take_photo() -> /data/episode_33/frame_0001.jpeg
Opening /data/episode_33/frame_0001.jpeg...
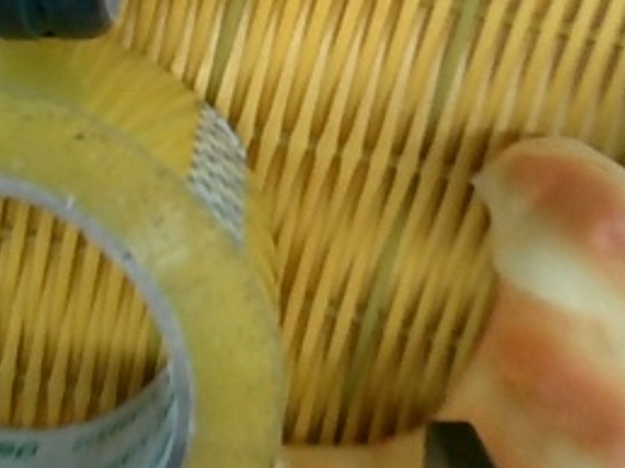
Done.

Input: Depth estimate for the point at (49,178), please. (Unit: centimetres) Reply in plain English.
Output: The point at (49,178) has a depth from the camera of 13.6 cm.
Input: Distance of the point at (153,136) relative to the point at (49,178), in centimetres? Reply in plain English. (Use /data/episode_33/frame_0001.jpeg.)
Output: The estimated distance from the point at (153,136) to the point at (49,178) is 1.7 cm.
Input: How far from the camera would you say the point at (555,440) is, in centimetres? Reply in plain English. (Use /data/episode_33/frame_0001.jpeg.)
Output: In camera coordinates, the point at (555,440) has a depth of 18.6 cm.
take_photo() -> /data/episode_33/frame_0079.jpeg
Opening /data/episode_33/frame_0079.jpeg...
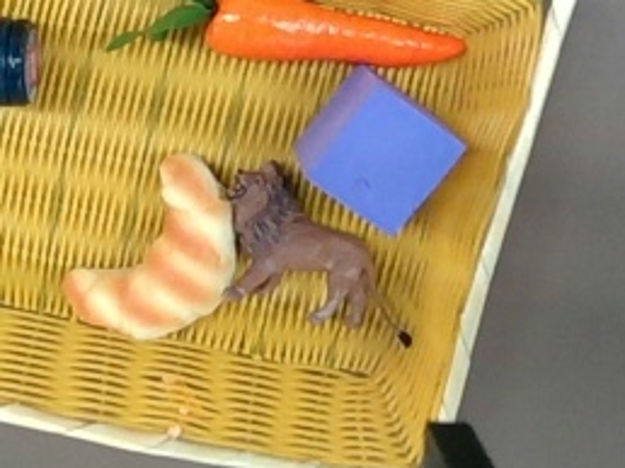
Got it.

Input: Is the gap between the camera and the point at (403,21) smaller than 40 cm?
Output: nope
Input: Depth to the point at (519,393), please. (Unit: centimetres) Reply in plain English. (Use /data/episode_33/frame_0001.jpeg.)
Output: The point at (519,393) lies at roughly 18.8 cm from the camera.
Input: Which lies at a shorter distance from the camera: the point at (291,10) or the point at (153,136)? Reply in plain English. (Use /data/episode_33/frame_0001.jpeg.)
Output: The point at (291,10) and the point at (153,136) differ in depth, and the closer of them is the point at (153,136).
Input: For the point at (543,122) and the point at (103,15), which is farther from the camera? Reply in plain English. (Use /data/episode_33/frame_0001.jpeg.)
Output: Of the two, the point at (543,122) and the point at (103,15), the farther is the point at (543,122).
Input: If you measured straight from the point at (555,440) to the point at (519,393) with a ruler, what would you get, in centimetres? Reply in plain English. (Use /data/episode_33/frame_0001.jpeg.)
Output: In the real scene, the point at (555,440) and the point at (519,393) are separated by 1.0 cm, point to point.
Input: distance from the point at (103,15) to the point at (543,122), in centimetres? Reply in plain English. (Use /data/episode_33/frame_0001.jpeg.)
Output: The straight-line distance between the point at (103,15) and the point at (543,122) is 9.4 cm.
